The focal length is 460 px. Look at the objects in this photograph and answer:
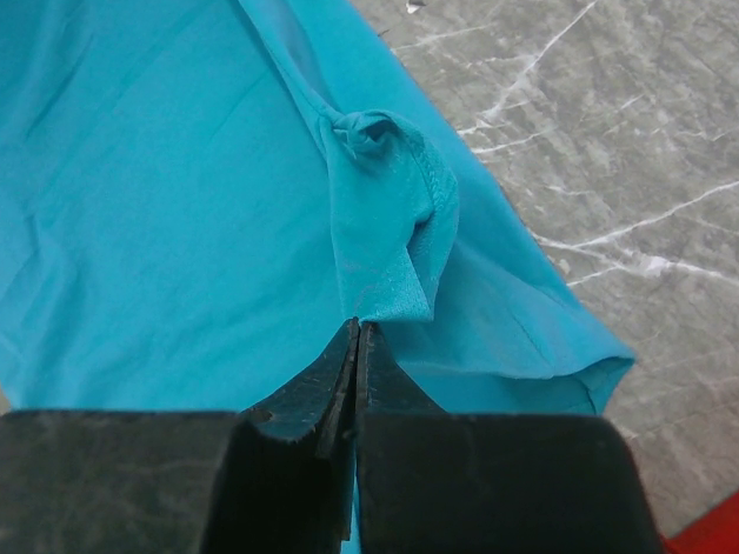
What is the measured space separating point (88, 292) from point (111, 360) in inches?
1.89

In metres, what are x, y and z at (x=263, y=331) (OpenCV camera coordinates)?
(-0.068, 0.034, 0.296)

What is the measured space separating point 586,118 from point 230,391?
28.7cm

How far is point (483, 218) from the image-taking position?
0.269m

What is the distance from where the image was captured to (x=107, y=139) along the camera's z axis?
12.55 inches

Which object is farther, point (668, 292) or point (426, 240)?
point (668, 292)

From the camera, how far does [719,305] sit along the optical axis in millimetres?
276

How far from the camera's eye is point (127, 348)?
0.302 m

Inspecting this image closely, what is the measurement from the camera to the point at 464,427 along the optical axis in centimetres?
3.3

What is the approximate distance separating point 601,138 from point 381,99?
0.470 ft

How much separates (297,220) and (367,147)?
0.335ft

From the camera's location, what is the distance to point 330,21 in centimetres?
30.5

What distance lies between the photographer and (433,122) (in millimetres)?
286

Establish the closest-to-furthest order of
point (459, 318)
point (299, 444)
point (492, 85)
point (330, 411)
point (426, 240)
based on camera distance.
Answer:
point (299, 444) < point (330, 411) < point (426, 240) < point (459, 318) < point (492, 85)

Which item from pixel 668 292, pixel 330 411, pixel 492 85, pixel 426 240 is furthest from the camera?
pixel 492 85

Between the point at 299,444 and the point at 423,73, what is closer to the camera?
the point at 299,444

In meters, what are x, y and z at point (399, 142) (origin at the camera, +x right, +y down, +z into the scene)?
(0.014, -0.061, 0.211)

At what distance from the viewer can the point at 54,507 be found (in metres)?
0.031

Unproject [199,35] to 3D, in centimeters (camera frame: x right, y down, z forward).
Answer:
(-11.8, -16.8, 32.0)

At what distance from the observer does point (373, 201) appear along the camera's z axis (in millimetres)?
211

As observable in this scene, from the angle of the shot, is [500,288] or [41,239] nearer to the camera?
[500,288]

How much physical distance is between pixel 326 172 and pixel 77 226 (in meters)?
0.174

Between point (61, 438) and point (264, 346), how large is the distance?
0.267 m
